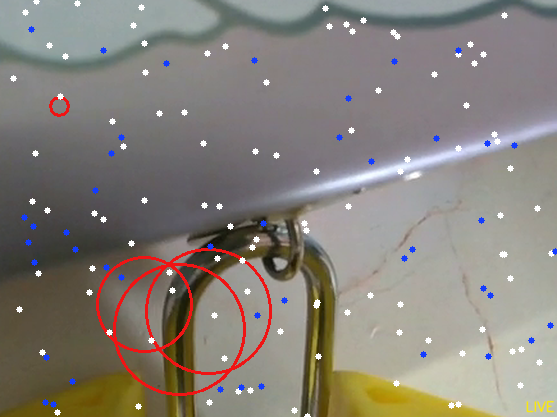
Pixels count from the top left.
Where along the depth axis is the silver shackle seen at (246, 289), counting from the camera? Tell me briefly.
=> Around 4 inches.
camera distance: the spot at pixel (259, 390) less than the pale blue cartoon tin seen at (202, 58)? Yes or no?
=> No.
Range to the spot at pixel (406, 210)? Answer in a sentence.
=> That's 5 inches.
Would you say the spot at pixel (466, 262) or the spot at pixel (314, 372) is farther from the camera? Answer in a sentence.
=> The spot at pixel (466, 262) is deeper.
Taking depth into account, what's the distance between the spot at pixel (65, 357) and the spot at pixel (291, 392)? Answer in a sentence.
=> I get 2 inches.
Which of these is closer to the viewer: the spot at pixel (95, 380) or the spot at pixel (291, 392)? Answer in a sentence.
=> The spot at pixel (95, 380) is closer to the camera.
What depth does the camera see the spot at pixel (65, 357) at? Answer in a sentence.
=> That's 4 inches.
